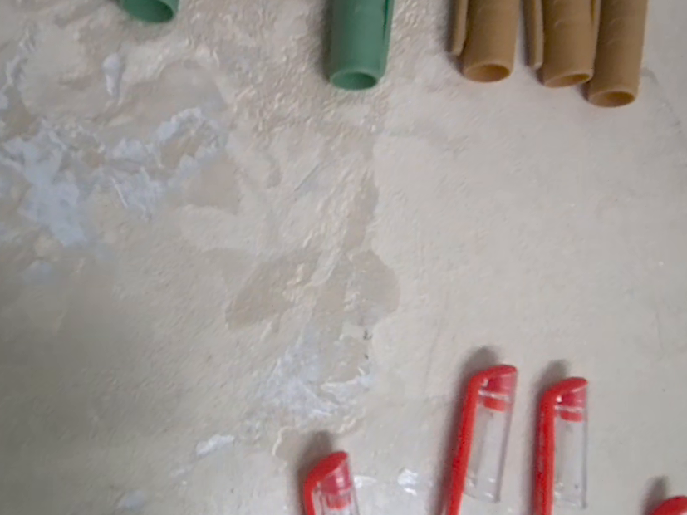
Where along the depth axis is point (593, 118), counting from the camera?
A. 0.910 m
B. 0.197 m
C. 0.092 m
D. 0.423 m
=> B.
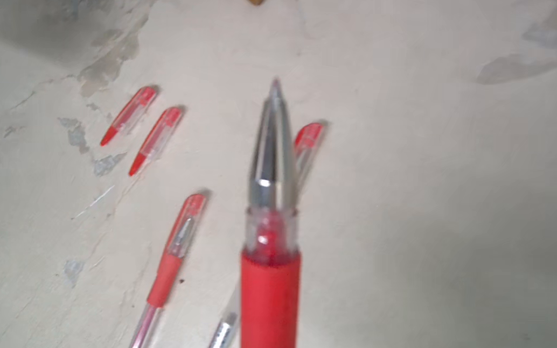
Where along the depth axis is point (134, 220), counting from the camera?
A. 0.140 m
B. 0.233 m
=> B.
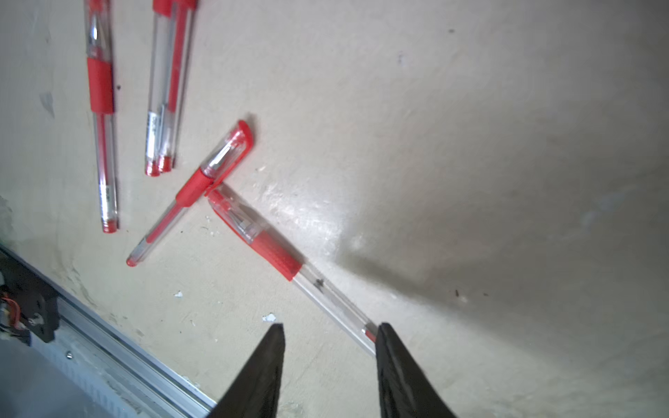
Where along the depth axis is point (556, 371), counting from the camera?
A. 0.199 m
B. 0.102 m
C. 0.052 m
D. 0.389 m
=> B.
